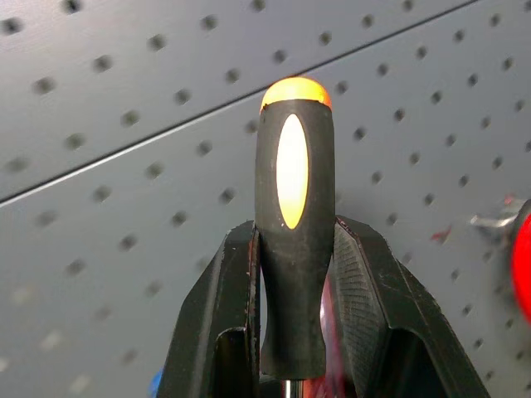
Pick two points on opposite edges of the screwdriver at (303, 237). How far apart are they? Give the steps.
Physical size ≈ 2.0 cm
Endpoints: (260, 237), (333, 237)
Apparent size = 333 − 260 = 73 px
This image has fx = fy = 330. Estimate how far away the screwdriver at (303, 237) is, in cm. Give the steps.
Distance from the camera = focal length × physical size / apparent size = 330 × 2.0 / 73 = 9.0 cm
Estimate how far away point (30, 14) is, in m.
0.131
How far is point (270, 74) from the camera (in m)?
0.157
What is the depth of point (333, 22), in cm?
16.1
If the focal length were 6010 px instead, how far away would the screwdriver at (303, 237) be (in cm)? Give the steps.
Distance from the camera = focal length × physical size / apparent size = 6010 × 2.0 / 73 = 164.7 cm
